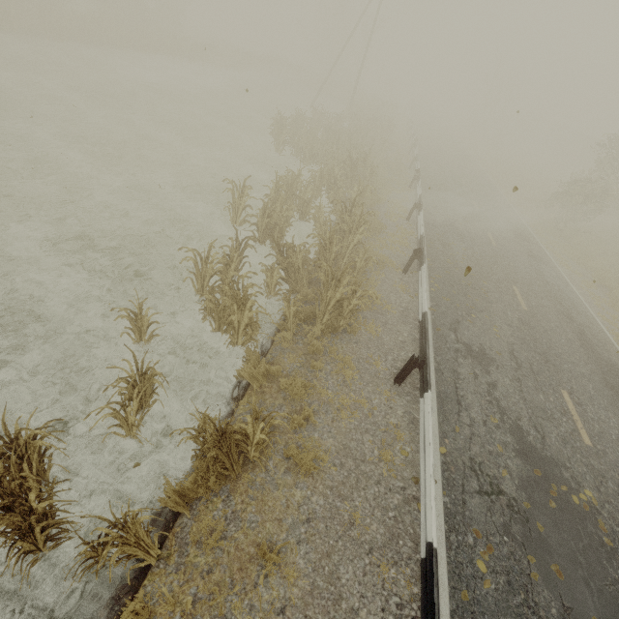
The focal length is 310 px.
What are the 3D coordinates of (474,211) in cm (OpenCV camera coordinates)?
(958, -570, 1798)

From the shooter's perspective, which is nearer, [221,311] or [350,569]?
[350,569]

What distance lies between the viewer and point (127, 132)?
14.5 metres

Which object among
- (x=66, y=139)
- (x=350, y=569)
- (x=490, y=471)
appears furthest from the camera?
(x=66, y=139)

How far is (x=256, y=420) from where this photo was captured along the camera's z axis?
4.21 meters

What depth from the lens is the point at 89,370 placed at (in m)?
5.80

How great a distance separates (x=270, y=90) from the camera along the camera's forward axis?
32.3m

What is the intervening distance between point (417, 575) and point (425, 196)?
57.6ft

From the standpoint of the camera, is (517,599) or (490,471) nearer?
(517,599)

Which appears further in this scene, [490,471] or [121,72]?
[121,72]

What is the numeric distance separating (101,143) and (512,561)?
17957mm

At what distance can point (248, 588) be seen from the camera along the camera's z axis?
3.85m

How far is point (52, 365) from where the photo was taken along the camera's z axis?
224 inches

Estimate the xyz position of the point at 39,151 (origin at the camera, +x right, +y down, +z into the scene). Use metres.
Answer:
(-9.68, -5.66, 11.08)

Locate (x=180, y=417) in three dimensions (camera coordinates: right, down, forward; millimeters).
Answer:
(-2355, 1967, 5645)

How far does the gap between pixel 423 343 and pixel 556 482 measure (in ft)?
11.5

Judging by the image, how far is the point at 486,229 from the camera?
52.9 ft

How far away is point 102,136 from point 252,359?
1365 centimetres

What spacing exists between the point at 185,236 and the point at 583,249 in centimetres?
2192

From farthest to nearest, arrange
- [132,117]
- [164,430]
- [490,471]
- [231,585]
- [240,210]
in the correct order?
[132,117], [240,210], [490,471], [164,430], [231,585]

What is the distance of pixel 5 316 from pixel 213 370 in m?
4.16

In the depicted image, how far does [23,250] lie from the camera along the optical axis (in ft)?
24.6
